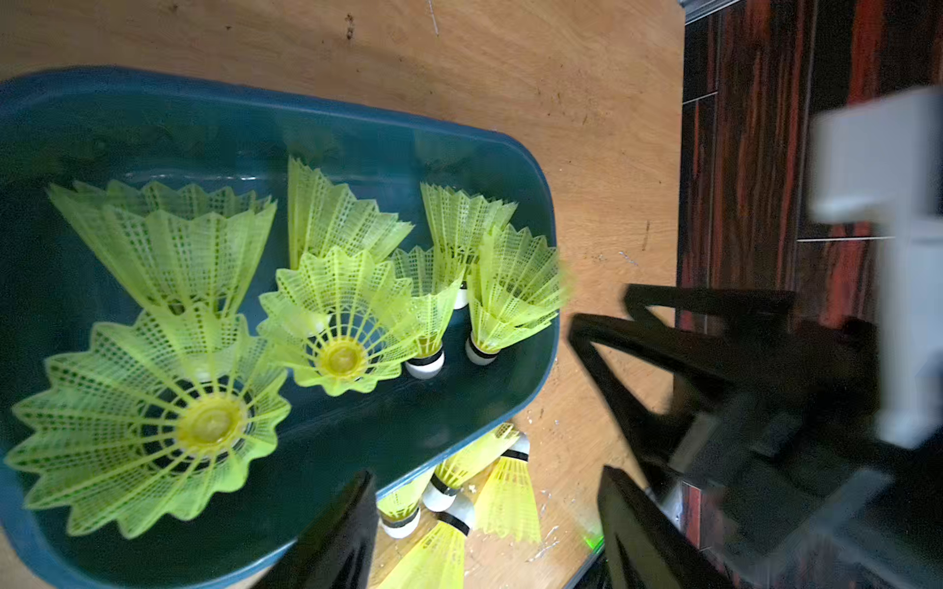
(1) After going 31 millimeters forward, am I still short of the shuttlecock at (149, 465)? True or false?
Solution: False
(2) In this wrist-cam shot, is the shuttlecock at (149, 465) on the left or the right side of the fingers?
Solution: The shuttlecock at (149, 465)? left.
